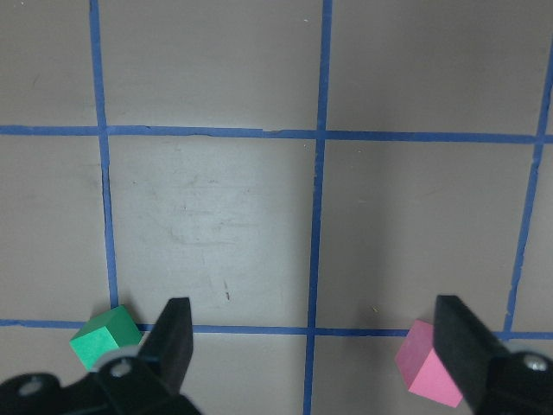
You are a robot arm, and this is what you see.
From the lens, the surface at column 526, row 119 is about 17 inches away.
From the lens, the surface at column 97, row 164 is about 18 inches away.
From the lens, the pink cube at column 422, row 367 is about 17 inches away.
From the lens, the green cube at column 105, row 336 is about 18 inches away.
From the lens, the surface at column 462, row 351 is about 5 inches away.
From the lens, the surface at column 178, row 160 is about 18 inches away.
